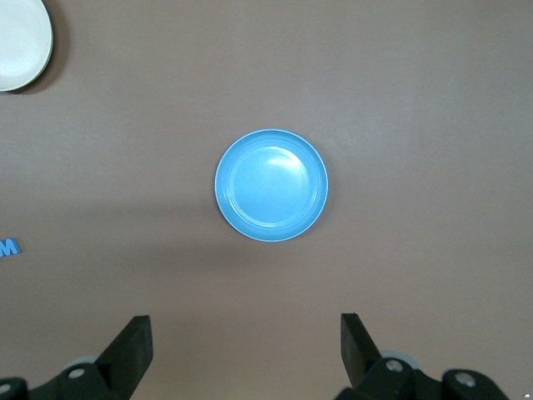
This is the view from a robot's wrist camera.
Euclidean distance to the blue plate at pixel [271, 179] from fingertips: 42.6 cm
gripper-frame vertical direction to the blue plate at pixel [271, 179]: up
